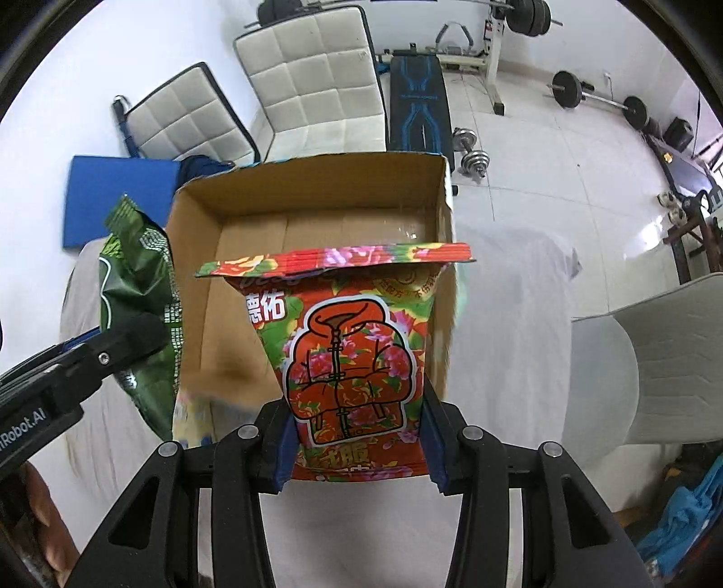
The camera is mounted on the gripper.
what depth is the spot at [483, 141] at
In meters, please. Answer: around 1.112 meters
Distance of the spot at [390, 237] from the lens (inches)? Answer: around 12.8 inches
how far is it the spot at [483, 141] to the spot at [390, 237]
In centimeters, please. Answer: around 122.1 centimeters
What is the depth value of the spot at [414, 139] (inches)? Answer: around 40.9 inches
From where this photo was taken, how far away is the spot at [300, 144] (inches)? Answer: around 30.9 inches
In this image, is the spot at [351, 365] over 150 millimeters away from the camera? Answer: no
